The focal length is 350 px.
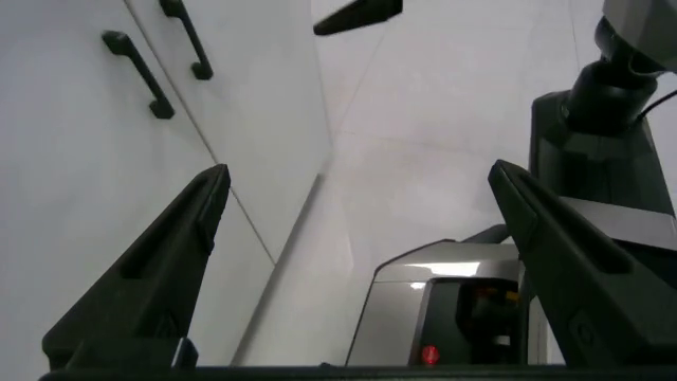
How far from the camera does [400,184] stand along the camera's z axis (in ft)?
3.291

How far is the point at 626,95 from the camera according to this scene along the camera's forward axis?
394 millimetres

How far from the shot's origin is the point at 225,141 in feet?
1.782

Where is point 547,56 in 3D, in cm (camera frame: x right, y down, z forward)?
(72.6, -48.2, 118.8)

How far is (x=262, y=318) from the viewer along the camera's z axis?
2.793 ft

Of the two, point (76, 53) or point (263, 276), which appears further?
point (263, 276)

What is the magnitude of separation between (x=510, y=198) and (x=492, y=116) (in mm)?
1083

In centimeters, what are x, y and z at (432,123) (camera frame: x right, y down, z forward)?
(30.2, -23.2, 110.7)

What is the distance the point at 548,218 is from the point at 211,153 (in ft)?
1.618

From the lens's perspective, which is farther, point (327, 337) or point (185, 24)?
point (327, 337)

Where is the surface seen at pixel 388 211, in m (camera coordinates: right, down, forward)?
(0.142, 0.042, 0.963)

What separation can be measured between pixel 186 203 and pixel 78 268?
334mm

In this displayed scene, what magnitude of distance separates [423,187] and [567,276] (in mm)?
914

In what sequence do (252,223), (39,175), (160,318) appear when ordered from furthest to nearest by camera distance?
(252,223) > (39,175) > (160,318)

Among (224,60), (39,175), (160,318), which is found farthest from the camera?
(224,60)

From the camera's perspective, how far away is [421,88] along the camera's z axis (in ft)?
3.939

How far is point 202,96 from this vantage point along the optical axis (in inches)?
18.89

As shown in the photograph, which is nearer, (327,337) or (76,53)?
(76,53)

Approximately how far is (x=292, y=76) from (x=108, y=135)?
42.5 centimetres

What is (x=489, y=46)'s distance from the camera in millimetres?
1264

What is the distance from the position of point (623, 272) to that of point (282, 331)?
0.828 meters

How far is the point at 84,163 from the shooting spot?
1.115 feet

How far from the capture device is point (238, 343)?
678 millimetres
